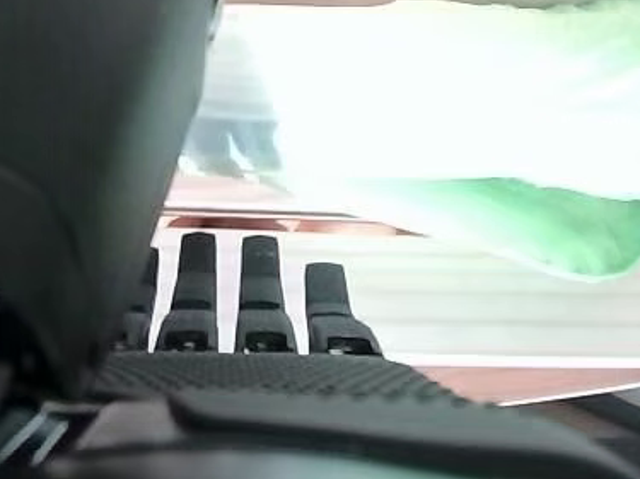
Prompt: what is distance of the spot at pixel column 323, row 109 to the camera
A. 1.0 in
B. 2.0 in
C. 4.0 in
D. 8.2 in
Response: D

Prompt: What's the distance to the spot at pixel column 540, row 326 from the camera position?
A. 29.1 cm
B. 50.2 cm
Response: A

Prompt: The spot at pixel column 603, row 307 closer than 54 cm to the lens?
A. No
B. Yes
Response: B

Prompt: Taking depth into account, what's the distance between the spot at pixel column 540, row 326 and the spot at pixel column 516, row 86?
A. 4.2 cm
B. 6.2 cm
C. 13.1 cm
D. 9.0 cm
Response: C

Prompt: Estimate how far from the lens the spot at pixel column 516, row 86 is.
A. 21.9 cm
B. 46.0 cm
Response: A

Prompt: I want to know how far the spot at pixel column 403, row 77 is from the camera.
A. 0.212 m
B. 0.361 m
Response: A

